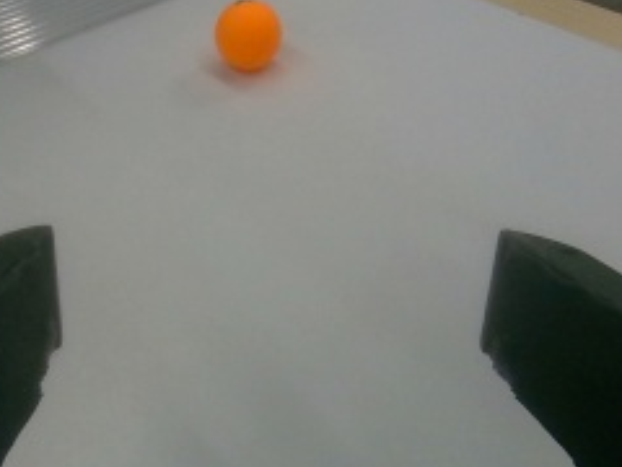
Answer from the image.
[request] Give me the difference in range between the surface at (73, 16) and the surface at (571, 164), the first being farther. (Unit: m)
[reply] About 0.059 m
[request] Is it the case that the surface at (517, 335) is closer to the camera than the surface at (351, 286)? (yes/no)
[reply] Yes
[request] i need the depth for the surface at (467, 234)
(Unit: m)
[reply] About 0.275 m
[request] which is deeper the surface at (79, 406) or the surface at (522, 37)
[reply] The surface at (522, 37)
